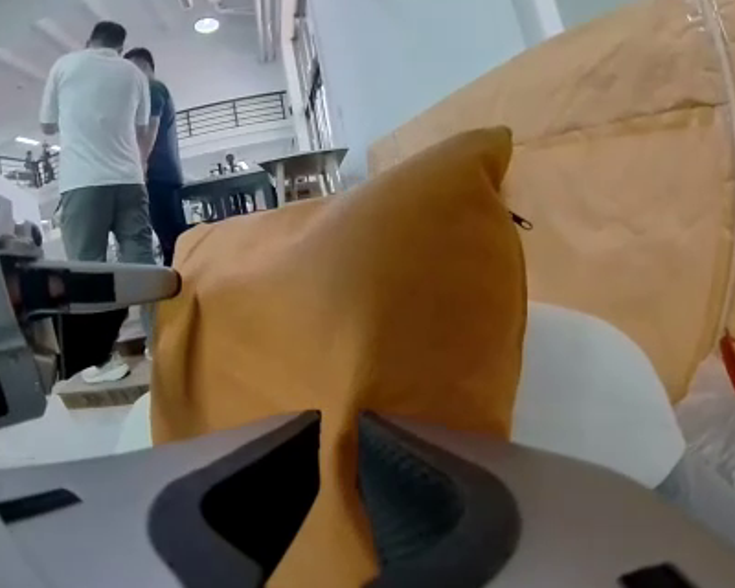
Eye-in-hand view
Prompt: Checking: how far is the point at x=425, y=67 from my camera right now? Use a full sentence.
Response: Measured from the camera, the point at x=425, y=67 is 0.918 m away.

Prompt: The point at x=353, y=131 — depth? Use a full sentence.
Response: From where the picture was taken, the point at x=353, y=131 is about 1.944 m away.

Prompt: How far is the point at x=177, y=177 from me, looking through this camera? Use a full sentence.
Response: The distance from the camera to the point at x=177, y=177 is 1.538 m.

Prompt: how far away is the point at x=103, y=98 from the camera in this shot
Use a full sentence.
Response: The z-distance from the camera to the point at x=103, y=98 is 0.669 m.

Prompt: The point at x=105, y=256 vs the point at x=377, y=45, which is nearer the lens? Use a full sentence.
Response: In this photo, of the point at x=105, y=256 and the point at x=377, y=45, the one closer to the camera is the point at x=105, y=256.

